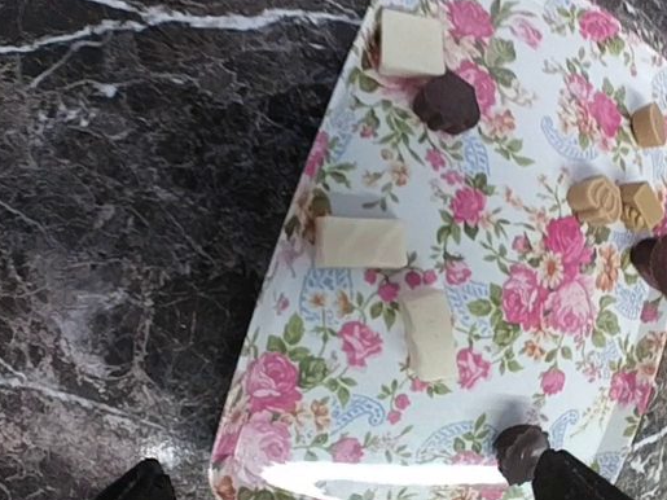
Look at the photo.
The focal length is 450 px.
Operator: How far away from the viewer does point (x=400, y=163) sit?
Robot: 7.3 inches
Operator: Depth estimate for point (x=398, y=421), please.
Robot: 7.2 inches
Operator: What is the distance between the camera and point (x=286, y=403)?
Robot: 6.9 inches
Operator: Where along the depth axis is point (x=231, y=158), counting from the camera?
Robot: 7.0 inches
